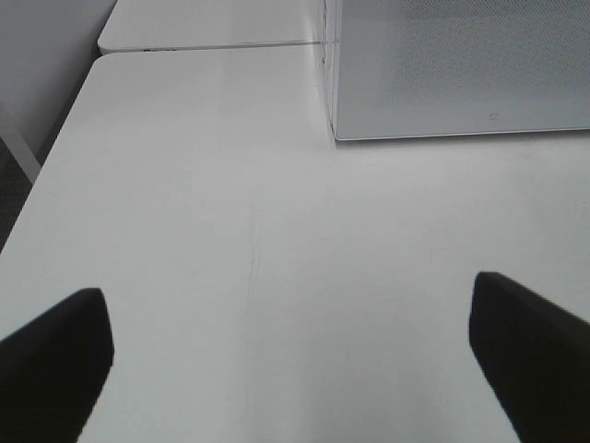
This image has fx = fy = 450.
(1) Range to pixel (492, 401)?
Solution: 34.5 centimeters
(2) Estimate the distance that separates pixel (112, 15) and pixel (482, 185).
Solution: 67.2 centimeters
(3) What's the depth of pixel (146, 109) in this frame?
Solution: 61.4 centimeters
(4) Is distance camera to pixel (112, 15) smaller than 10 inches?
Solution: no
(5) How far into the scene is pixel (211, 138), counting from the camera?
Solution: 56.6 centimeters
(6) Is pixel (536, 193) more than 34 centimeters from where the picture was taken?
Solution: yes
